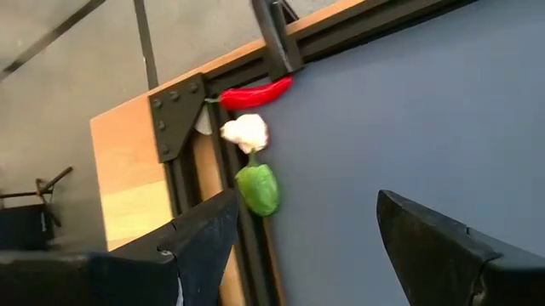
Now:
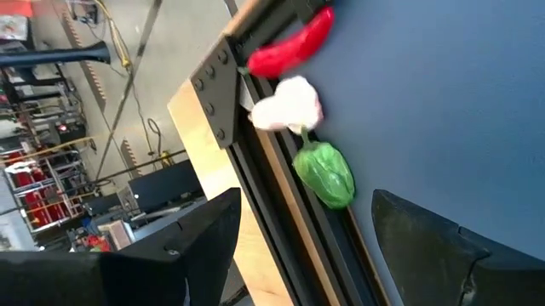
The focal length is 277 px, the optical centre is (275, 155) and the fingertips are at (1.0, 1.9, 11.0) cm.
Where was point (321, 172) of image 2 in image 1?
[260, 184]
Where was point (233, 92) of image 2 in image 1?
[194, 115]
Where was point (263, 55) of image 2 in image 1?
[235, 92]
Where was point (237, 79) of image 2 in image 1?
[200, 107]
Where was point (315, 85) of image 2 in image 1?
[266, 123]
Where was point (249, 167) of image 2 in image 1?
[185, 181]
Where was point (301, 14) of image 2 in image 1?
[271, 75]
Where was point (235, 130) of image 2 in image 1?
[182, 147]
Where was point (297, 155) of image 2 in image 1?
[242, 169]
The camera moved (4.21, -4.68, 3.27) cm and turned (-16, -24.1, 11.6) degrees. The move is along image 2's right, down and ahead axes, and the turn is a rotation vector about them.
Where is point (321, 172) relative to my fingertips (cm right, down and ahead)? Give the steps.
Match in image 1: (260, 184)
Lens distortion: small
Without the rotation = (260, 184) rotated by (16, 24.1, -11.6) degrees = (380, 95)
Shift in y = 95 - 172 = -77 px
Pixels from centre = 95 - 155 = -60 px
Depth = (focal length · move down - pixels from centre · move ahead) / shift = (277 · (-4.68) - (-60) · 3.27) / (-77) = (-1296.36 - (-196.2)) / (-77) = -1100.16 / (-77) = 14.3 cm
Right of the camera = (x - centre x) · depth / focal length = (321 - 275) · 14.3 / 277 = 2.4 cm
Down from the camera = (y - centre y) · depth / focal length = (172 - 155) · 14.3 / 277 = 0.9 cm
From the fingertips = (right, down, depth) - fingertips = (2.4, 0.9, 14.3) - (1.0, 1.9, 11.0) = (1.4, -1.0, 3.3) cm
Is that point where the fingertips would close? no
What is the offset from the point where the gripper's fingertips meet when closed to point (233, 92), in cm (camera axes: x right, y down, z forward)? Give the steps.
Match in image 1: (194, 115)
Lens distortion: small
Without the rotation = (194, 115) rotated by (16, 24.1, -11.6) degrees = (297, 40)
Shift in x = 297 - 233 = 64 px
Pixels from centre = 297 - 275 = 22 px
Depth = (focal length · move right - pixels from centre · move ahead) / shift = (277 · 4.21 - 22 · 3.27) / 64 = (1166.17 - 71.94) / 64 = 1094.23 / 64 = 17.1 cm
Right of the camera = (x - centre x) · depth / focal length = (233 - 275) · 17.1 / 277 = -2.6 cm
Down from the camera = (y - centre y) · depth / focal length = (92 - 155) · 17.1 / 277 = -3.9 cm
From the fingertips = (right, down, depth) - fingertips = (-2.6, -3.9, 17.1) - (1.0, 1.9, 11.0) = (-3.6, -5.8, 6.1) cm
Is that point where the fingertips would close? no
